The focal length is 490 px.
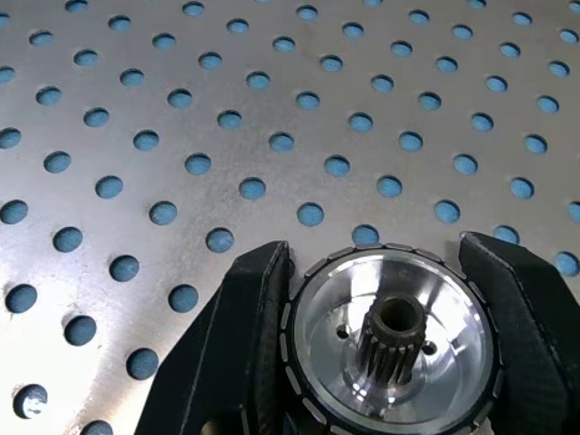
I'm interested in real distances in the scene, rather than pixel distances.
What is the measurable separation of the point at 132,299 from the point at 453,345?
70 mm

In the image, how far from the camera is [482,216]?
0.123 meters

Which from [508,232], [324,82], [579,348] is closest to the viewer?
[579,348]

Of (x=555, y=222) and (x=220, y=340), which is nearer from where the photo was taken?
(x=220, y=340)

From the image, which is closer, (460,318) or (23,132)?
(460,318)

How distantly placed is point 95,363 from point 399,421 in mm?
66

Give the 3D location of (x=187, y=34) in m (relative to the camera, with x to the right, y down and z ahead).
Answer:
(-0.032, -0.057, 0.151)

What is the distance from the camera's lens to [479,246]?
9.4cm

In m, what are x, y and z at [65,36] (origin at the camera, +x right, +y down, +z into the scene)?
(-0.069, -0.056, 0.151)

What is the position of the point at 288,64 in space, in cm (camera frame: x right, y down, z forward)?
(0.0, -4.6, 14.6)

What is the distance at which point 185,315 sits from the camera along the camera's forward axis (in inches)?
4.35

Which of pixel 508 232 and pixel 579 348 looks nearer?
pixel 579 348

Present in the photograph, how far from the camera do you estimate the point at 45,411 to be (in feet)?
0.332

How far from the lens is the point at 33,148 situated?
0.131m

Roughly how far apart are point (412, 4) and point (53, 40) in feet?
0.378

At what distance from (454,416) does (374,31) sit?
0.394ft

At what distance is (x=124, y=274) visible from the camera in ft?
0.376

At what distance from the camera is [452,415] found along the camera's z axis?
0.242 ft

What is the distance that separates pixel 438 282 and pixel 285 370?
1.19 inches

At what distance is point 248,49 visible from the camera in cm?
14.9

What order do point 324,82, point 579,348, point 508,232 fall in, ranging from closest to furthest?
point 579,348, point 508,232, point 324,82

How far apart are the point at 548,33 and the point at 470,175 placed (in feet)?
0.228

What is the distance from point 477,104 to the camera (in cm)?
14.1
